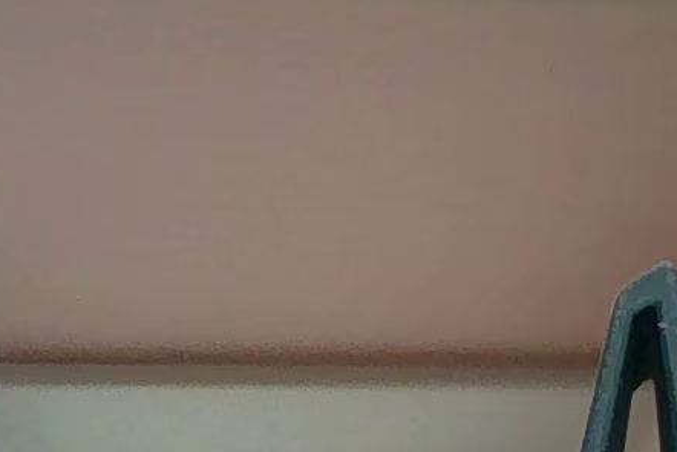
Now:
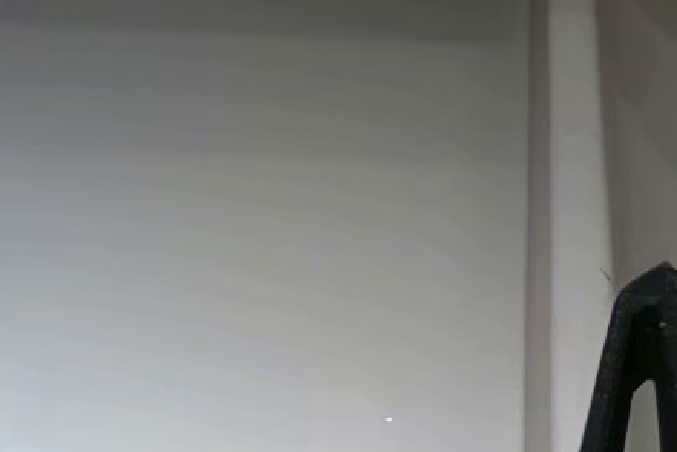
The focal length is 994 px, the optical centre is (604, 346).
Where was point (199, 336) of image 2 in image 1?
out of view
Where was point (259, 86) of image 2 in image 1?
out of view
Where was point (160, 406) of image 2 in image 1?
out of view
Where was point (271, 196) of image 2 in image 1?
out of view
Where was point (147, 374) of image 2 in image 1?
out of view
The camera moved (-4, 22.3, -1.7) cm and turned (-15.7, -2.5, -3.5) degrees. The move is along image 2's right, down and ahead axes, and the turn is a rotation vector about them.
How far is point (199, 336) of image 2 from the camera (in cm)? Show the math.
In image 1: out of view, so can't triangulate
Estimated depth ≈ 30.8 cm
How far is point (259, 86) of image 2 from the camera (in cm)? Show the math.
In image 1: out of view, so can't triangulate
Estimated depth ≈ 38.7 cm
